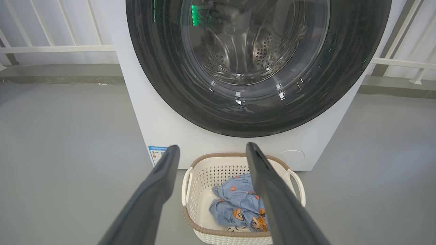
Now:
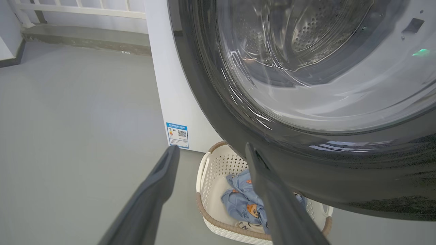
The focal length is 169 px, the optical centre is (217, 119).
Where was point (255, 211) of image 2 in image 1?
[240, 214]
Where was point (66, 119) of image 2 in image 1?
[48, 157]
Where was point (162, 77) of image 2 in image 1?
[139, 105]
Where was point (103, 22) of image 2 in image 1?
[77, 57]
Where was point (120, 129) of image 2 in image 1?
[104, 160]
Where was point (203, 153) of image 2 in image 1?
[186, 169]
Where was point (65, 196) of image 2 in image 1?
[55, 234]
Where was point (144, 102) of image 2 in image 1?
[126, 130]
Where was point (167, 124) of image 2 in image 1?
[150, 147]
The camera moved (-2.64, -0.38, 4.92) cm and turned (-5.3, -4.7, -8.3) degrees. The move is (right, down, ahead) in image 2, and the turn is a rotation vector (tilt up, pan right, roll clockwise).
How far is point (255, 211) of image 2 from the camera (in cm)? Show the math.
Same point in image 1: (240, 214)
Lens distortion: small
Without the rotation = (240, 214) rotated by (5.3, 4.7, 8.3) degrees = (240, 199)
Parallax in x = 240 − 255 = -15 px
Pixels from centre = 240 − 217 = 23 px
Depth = (focal length × move right − pixels from centre × move ahead) ÷ parallax = (169 × (-2.64) − 23 × 4.92) ÷ (-15) = (-446.16 − 113.16) ÷ (-15) = -559.32 ÷ (-15) = 37.3 cm
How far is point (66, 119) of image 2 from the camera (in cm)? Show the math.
Same point in image 1: (48, 157)
Lens distortion: too large to triangulate
Depth by eye ≈ 62.6 cm
